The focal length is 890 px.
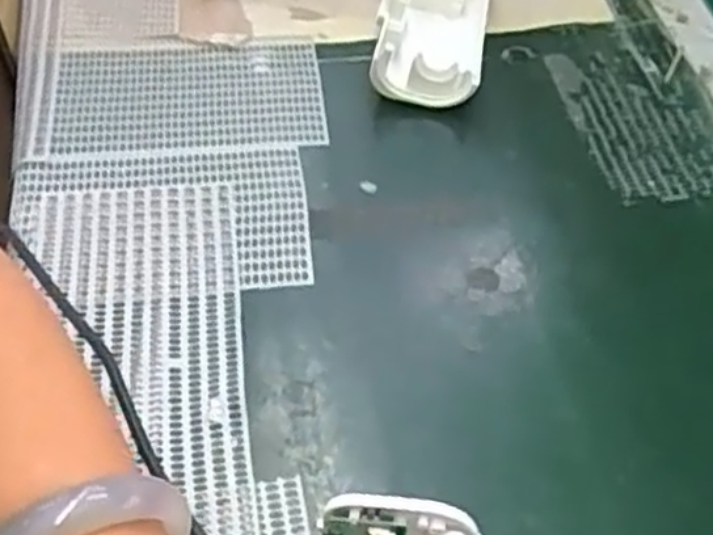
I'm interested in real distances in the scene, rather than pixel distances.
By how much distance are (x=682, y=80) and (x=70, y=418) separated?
430 millimetres

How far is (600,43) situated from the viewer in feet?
1.901

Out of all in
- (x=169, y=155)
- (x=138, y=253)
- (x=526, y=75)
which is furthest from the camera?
(x=526, y=75)

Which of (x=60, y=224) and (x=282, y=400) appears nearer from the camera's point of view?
(x=282, y=400)

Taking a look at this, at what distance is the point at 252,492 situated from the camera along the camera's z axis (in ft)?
1.240

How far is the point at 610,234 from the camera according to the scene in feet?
1.570

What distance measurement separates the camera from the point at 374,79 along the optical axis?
0.531m

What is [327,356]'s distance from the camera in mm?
418

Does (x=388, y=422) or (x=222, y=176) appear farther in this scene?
(x=222, y=176)

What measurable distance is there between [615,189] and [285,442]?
0.782 feet

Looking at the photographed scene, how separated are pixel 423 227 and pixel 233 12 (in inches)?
8.67

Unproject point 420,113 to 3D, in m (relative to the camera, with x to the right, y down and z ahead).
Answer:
(0.038, -0.092, 0.532)

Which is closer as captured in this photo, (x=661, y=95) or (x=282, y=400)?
(x=282, y=400)

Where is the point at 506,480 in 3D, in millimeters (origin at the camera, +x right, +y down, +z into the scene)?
(65, 92, 384)

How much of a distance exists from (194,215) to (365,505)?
0.207 m

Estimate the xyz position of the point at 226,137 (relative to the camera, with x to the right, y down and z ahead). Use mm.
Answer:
(-74, -74, 510)

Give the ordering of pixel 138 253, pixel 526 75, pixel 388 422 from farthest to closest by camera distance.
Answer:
1. pixel 526 75
2. pixel 138 253
3. pixel 388 422

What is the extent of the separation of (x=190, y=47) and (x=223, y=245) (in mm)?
162

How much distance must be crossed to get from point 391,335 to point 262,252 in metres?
0.083

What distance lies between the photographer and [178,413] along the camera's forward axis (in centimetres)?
40.2

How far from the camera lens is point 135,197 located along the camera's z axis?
0.478 metres

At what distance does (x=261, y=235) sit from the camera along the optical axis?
470 millimetres

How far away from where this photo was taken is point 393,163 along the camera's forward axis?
1.673 ft
